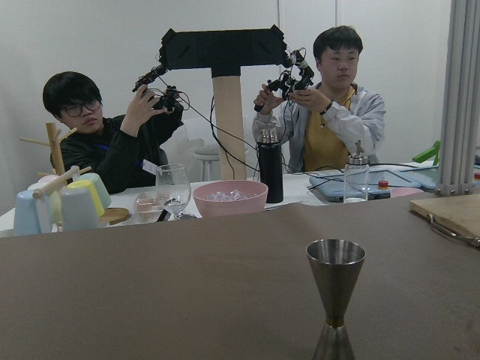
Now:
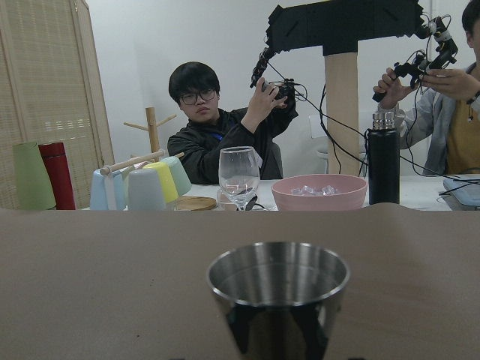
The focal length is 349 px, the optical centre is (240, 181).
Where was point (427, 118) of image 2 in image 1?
[289, 124]
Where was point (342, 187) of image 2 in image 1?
[246, 191]
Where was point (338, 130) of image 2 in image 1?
[228, 140]
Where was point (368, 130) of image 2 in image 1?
[258, 143]
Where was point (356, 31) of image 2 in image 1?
[239, 58]
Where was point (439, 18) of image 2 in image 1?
[298, 50]
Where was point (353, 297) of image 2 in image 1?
[303, 268]
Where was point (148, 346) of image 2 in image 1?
[195, 323]
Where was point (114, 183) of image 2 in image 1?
[46, 205]
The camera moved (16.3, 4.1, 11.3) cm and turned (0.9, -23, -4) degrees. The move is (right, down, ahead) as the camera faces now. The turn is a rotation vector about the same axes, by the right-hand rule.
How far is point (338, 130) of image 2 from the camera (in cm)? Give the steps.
In image 1: (228, 140)
Lens distortion: small
With the camera's turn undone = (228, 140) rotated by (-0.9, 23, 4) degrees = (377, 147)
Disparity in x = 377 - 338 = 39 px
Pixels from centre = 377 - 240 = 137 px
Depth = (focal length × move right - pixels from centre × move ahead) / disparity = (349 × 16.3 - 137 × 11.3) / 39 = (5688.7 - 1548.1) / 39 = 4140.6 / 39 = 106.2 cm
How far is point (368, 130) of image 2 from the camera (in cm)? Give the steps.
In image 1: (258, 143)
Lens distortion: small
With the camera's turn undone = (258, 143) rotated by (-0.9, 23, 4) degrees = (412, 151)
Disparity in x = 412 - 368 = 44 px
Pixels from centre = 412 - 240 = 172 px
Depth = (focal length × move right - pixels from centre × move ahead) / disparity = (349 × 16.3 - 172 × 11.3) / 44 = (5688.7 - 1943.6) / 44 = 3745.1 / 44 = 85.1 cm
